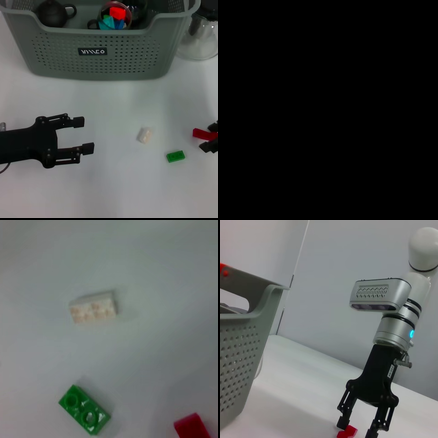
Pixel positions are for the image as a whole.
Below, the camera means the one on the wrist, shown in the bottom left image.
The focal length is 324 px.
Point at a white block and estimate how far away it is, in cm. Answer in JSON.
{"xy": [94, 308], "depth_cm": 23.4}
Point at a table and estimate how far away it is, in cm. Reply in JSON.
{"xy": [175, 288], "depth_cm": 23.4}
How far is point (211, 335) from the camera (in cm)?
21.6
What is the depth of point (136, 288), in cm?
24.1
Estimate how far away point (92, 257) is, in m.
0.261
